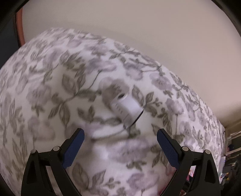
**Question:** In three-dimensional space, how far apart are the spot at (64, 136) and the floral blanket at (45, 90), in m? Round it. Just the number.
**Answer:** 0.10

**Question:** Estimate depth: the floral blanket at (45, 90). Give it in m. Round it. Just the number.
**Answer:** 0.14

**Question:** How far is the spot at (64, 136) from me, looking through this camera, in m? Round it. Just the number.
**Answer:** 0.12

